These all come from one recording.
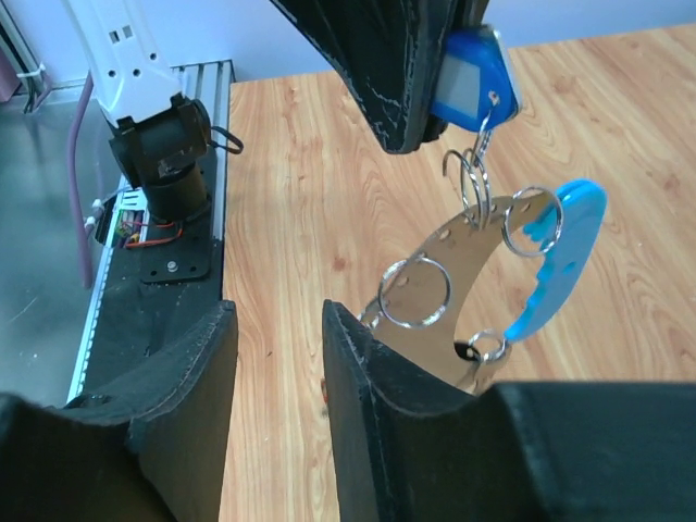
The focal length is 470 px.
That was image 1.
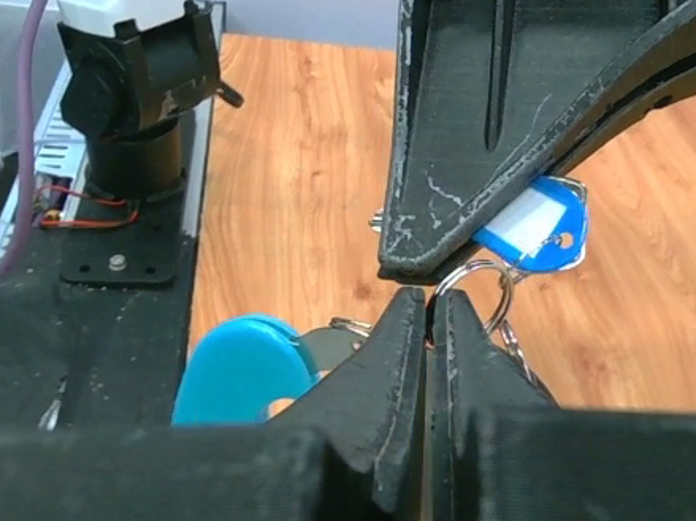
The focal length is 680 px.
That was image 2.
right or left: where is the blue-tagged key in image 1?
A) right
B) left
A
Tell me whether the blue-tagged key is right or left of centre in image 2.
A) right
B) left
A
